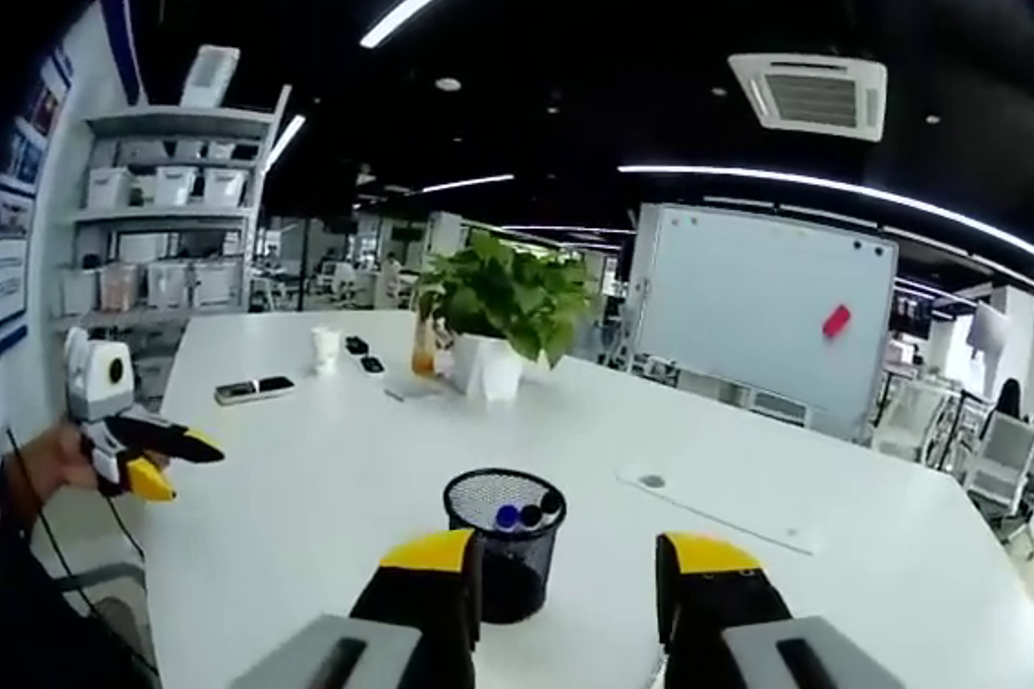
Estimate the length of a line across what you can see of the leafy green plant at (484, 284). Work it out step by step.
True size ≈ 31.1 cm
Opposite edges: (434, 265), (577, 319)
Apparent size = √((577 - 434)² + (319 - 265)²) = 153 px
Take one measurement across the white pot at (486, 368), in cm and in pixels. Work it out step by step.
True size ≈ 14.2 cm
Opposite edges: (454, 363), (521, 375)
Apparent size = √((521 - 454)² + (375 - 363)²) = 68 px
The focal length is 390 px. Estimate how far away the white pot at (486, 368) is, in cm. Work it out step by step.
Depth = focal length · true size / apparent size = 390 · 14.2 / 68 = 81.4 cm
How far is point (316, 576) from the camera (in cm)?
24.4
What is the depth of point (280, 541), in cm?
26.6
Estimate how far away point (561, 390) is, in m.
0.917
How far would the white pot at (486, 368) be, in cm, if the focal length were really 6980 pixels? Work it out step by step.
Depth = focal length · true size / apparent size = 6980 · 14.2 / 68 = 1457.6 cm
